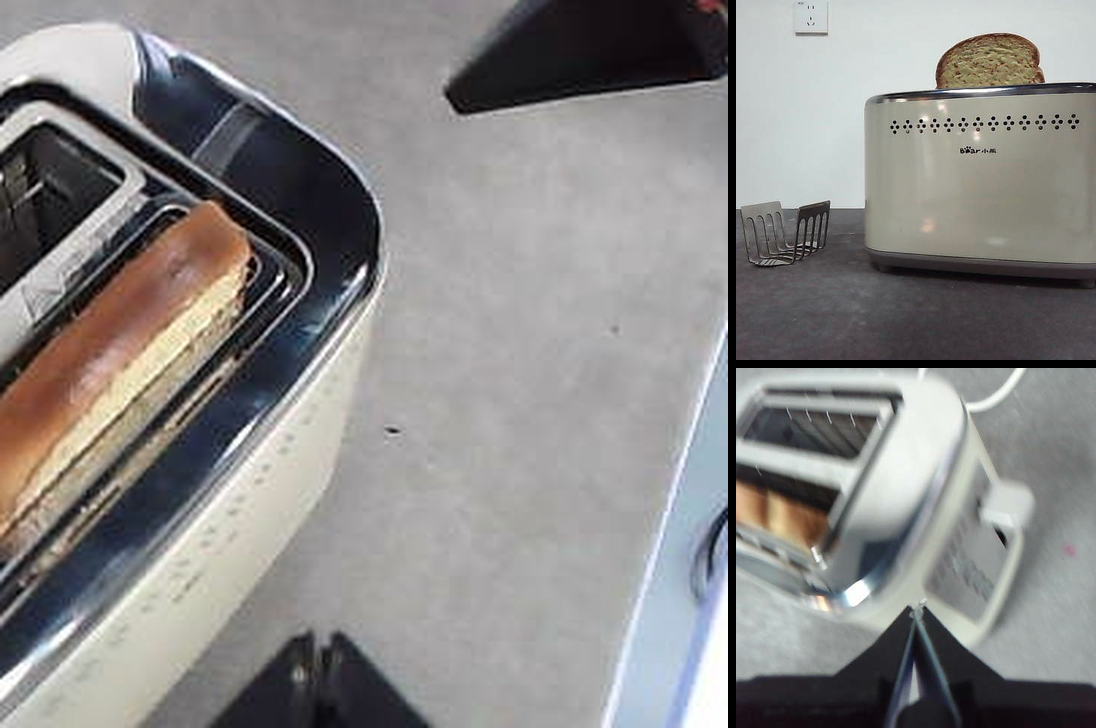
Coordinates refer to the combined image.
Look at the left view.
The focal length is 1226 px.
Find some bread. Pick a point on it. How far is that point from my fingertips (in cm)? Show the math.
Where the fingertips would meet: pixel (328, 721), depth ≈ 12.3 cm
Bread: pixel (103, 398), depth ≈ 33.0 cm
Ahead = object depth - fingertip depth = 33.0 - 12.3 = 20.7 cm
Right of the fingertips ≈ -5.8 cm
Down from the fingertips ≈ -3.7 cm
Total distance = √(ahead² + right² + down²) = √(20.7² + (-5.8)² + (-3.7)²) = 21.8 cm
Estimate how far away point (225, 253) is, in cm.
34.8
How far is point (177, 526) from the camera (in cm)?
34.0
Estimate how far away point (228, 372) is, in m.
0.357
